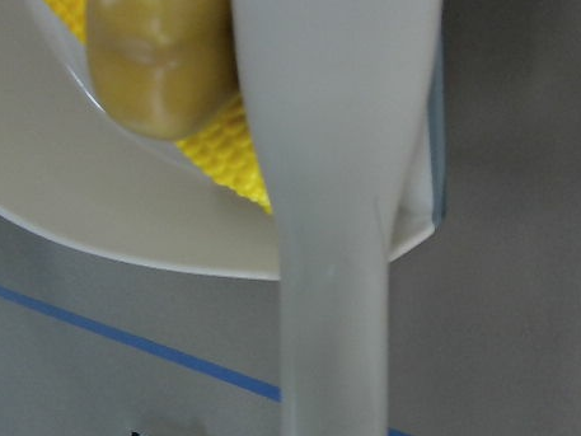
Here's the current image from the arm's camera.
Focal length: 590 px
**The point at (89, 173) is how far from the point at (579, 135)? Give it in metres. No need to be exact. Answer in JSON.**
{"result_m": 0.17}

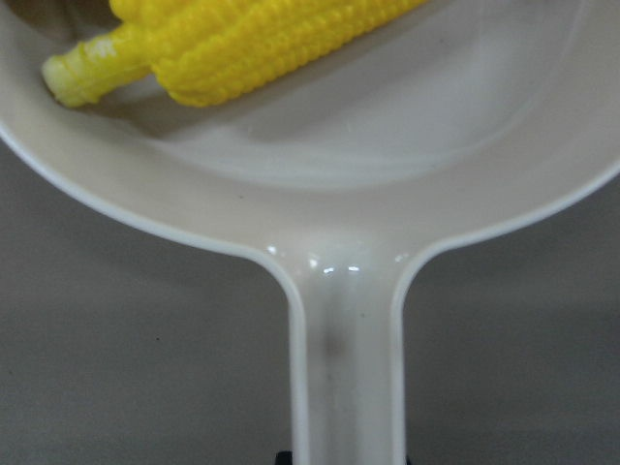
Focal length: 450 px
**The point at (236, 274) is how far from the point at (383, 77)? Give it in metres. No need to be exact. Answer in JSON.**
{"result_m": 0.10}

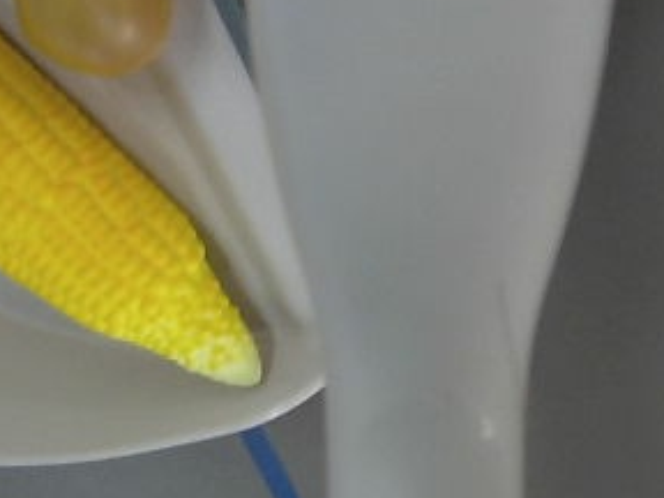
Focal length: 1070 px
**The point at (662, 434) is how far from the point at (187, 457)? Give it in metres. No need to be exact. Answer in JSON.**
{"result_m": 0.16}

